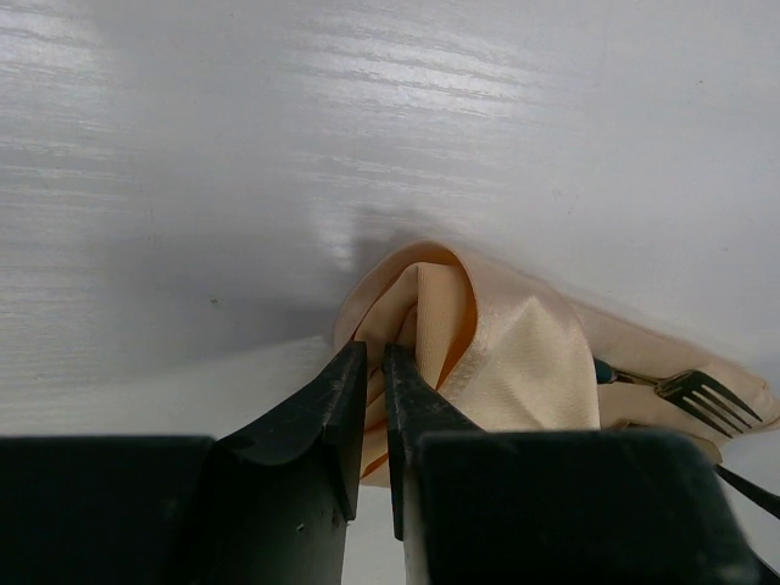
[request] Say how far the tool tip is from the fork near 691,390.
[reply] Close to 6.8 inches.
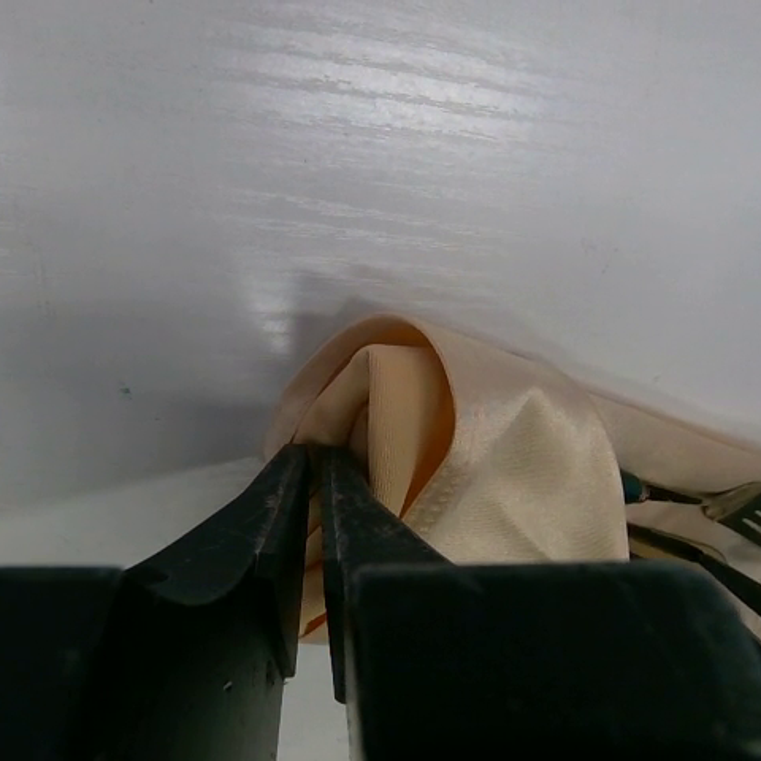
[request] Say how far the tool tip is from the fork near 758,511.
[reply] Close to 6.8 inches.
